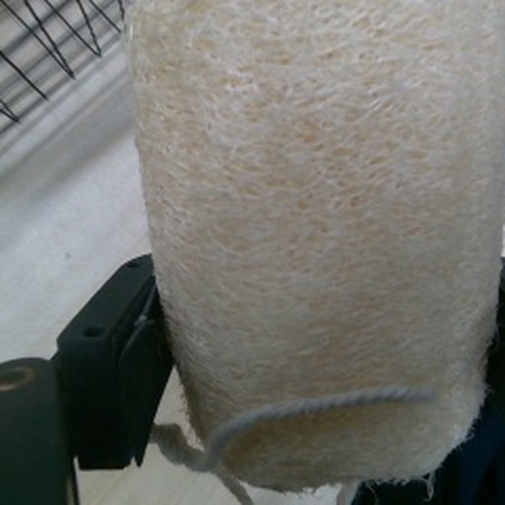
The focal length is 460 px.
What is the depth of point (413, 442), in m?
0.067
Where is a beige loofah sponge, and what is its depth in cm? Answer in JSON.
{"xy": [322, 232], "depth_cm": 5.6}
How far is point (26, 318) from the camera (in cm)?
17.7
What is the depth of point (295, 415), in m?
0.066
